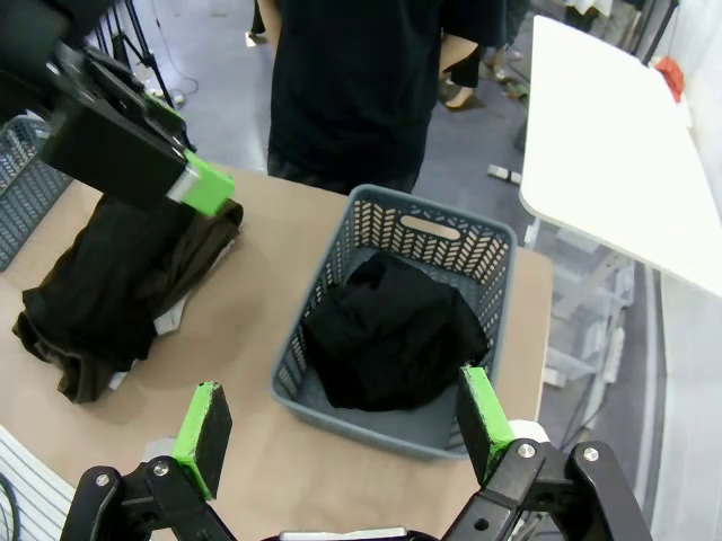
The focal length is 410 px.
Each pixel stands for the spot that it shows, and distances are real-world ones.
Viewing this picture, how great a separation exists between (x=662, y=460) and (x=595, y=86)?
1420 mm

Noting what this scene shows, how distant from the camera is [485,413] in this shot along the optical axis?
0.365ft

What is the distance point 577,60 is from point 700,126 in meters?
1.072

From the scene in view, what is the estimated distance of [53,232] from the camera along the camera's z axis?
62.3cm

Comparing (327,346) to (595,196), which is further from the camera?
(595,196)

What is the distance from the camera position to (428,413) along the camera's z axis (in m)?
0.506

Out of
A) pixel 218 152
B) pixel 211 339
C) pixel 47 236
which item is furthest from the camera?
pixel 218 152

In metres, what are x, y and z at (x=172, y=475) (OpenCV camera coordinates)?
(-0.047, 0.049, 0.087)

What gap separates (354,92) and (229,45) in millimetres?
2601

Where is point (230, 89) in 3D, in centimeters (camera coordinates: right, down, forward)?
(-80.7, -119.6, 228.8)

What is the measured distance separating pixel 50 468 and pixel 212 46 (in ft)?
10.063

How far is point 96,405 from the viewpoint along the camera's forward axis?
0.476 m

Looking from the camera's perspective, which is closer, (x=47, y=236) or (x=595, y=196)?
(x=47, y=236)

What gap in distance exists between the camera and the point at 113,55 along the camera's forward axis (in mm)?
1241

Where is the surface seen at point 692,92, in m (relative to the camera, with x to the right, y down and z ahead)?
(1.795, -1.017, 1.507)

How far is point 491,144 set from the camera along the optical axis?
2.136 m

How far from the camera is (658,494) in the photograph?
113.3 cm

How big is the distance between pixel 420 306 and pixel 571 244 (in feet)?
5.528

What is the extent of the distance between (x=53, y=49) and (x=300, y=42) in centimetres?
61.3

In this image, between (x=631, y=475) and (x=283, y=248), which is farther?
(x=631, y=475)

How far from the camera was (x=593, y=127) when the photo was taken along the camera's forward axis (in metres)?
0.886

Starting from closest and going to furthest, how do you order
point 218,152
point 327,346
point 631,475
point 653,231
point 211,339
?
point 327,346 → point 211,339 → point 653,231 → point 631,475 → point 218,152

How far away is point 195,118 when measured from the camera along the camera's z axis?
2.125 meters
